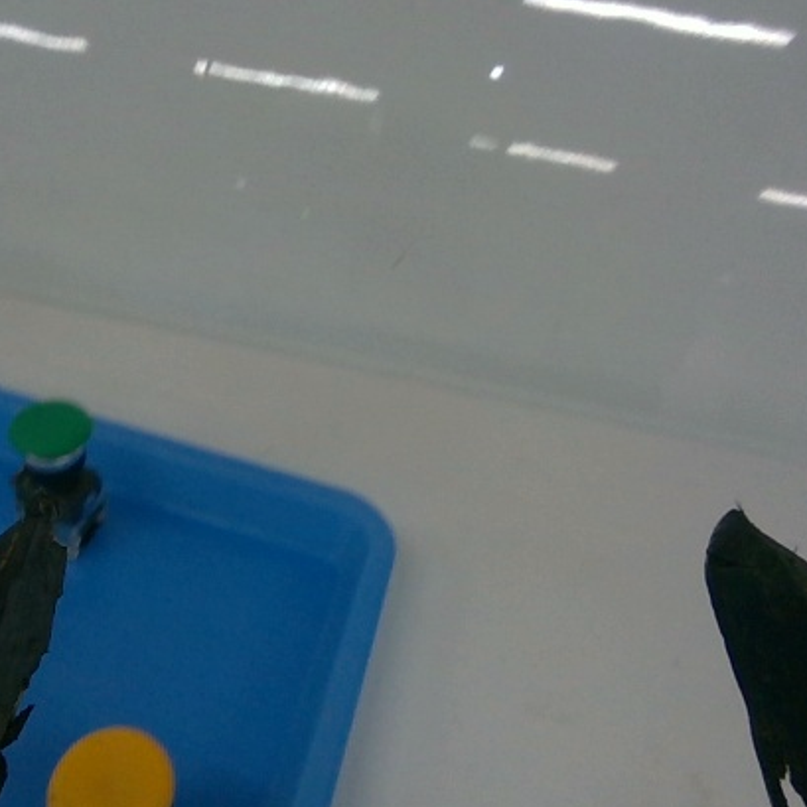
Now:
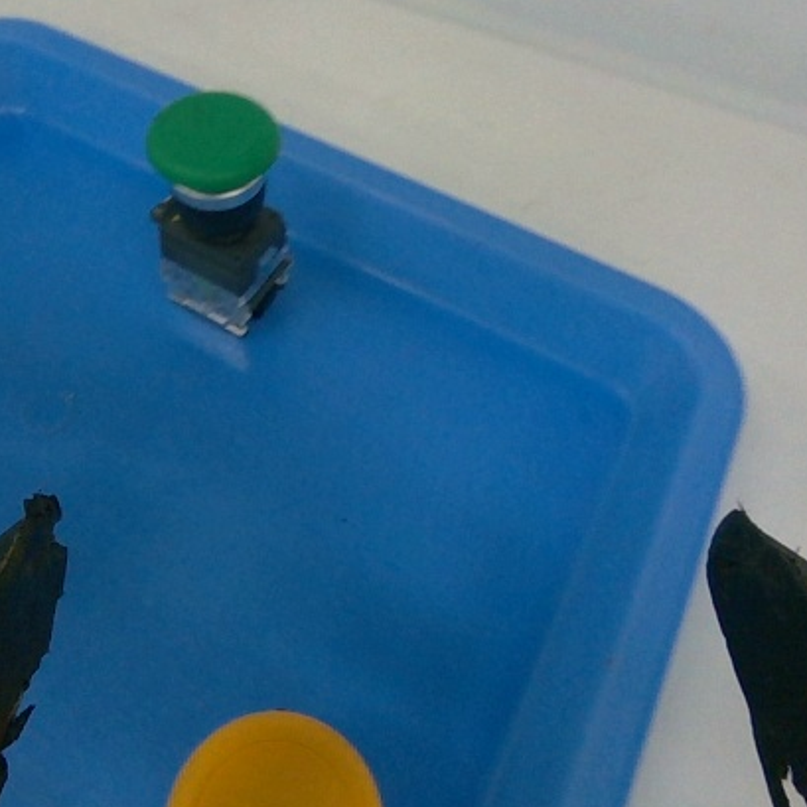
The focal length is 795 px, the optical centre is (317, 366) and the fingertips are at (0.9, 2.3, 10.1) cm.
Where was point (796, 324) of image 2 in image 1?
[439, 503]
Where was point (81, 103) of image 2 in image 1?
out of view
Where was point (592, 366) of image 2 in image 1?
[311, 545]
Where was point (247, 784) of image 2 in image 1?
[94, 768]
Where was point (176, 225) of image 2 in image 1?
[27, 486]
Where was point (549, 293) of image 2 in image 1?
[278, 502]
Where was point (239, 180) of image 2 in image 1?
[68, 449]
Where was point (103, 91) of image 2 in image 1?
out of view
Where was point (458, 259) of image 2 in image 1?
[221, 490]
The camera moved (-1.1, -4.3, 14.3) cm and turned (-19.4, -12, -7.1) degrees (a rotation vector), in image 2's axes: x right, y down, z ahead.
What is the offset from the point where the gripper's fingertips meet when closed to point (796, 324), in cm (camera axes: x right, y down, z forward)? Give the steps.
Match in image 1: (439, 503)
Lens distortion: small
Without the rotation = (439, 503) rotated by (19.4, 12, 7.1) degrees = (616, 257)
Disparity in x = 616 − 796 = -180 px
Pixels from centre = 616 − 317 = 299 px
Depth = (focal length × move right − pixels from centre × move ahead) / disparity = (795 × (-1.1) − 299 × 14.3) / (-180) = (-874.5 − 4275.7) / (-180) = -5150.2 / (-180) = 28.6 cm
Right of the camera = (x − centre x) × depth / focal length = (796 − 317) × 28.6 / 795 = 17.2 cm
Down from the camera = (y − centre y) × depth / focal length = (324 − 366) × 28.6 / 795 = -1.5 cm
From the fingertips = (right, down, depth) − fingertips = (17.2, -1.5, 28.6) − (0.9, 2.3, 10.1) = (16.3, -3.8, 18.5) cm
Between the fingers? no
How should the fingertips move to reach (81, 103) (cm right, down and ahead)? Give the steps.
Match in image 1: out of view, so can't triangulate
Depth ≈ 31.3 cm
Right of the camera ≈ -9.4 cm
Down from the camera ≈ -10.5 cm
From the fingertips = (right, down, depth) − fingertips = (-9.4, -10.5, 31.3) − (0.9, 2.3, 10.1) = (-10.3, -12.8, 21.2) cm
Between the fingers? no
